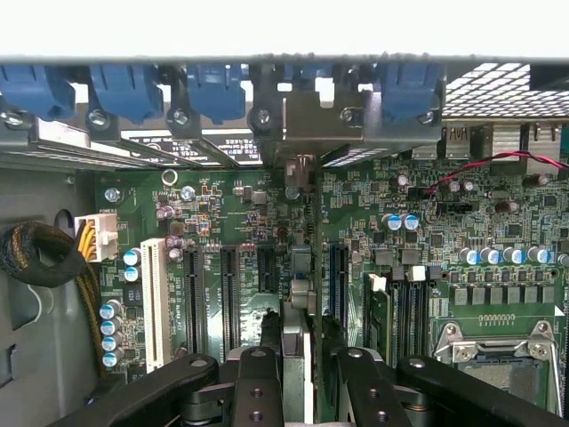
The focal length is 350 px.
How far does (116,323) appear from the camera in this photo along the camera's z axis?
0.637 ft

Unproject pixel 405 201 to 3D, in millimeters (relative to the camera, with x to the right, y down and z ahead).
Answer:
(70, -9, 199)

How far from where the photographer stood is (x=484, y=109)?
14.7 centimetres

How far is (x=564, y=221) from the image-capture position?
20.3cm

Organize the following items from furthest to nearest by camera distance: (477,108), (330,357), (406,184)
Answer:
(406,184) → (477,108) → (330,357)

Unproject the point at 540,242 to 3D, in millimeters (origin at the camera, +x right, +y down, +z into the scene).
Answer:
(151, 15, 203)

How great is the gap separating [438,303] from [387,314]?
0.04 m

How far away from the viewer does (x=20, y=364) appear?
5.76 inches

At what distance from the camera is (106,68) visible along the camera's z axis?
0.07m

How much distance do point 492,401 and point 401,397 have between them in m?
0.02

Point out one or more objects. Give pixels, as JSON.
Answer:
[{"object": "gpu", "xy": [300, 266]}]

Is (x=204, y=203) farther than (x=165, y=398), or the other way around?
(x=204, y=203)

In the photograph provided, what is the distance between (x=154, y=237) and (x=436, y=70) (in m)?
0.17

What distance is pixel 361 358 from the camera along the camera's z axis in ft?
0.34

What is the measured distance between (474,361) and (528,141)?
0.419 feet

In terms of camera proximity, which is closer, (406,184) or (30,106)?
(30,106)

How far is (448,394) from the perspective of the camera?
0.09 metres

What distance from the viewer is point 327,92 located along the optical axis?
87 millimetres
